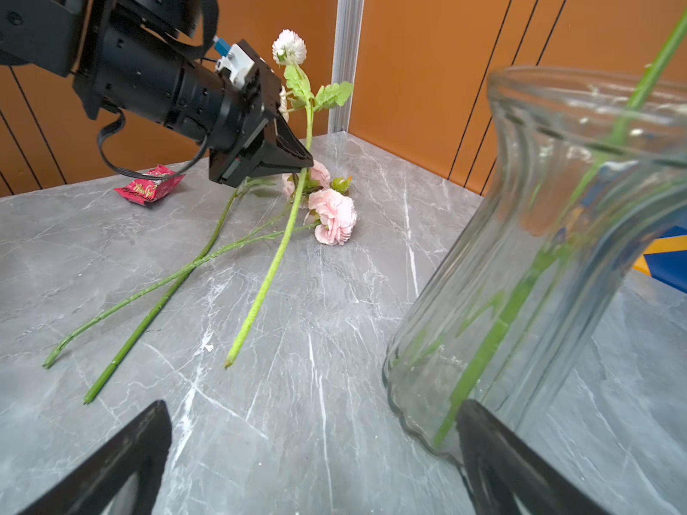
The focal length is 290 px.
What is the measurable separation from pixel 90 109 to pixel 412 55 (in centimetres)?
59.5

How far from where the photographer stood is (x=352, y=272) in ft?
1.148

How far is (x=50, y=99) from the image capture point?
401mm

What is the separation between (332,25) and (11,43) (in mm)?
672

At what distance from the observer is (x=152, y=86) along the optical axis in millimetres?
191

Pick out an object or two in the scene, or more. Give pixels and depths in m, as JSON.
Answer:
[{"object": "red wrapper", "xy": [147, 189], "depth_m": 0.404}]

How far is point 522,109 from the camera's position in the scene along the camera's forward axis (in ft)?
0.346

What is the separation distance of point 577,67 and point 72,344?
683mm

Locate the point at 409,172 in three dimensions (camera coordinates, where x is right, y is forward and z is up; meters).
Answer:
(0.129, 0.596, 0.161)

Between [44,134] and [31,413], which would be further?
[44,134]

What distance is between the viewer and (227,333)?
264mm

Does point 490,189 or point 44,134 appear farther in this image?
point 44,134

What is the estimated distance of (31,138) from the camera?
1.338 feet

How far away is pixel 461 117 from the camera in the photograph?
574 millimetres

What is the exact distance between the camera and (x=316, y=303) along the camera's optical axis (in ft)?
1.007

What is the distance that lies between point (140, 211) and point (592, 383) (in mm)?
549

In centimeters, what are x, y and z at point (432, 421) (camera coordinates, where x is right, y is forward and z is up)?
(5.6, 19.6, -9.8)

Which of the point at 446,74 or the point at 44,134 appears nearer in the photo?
the point at 44,134
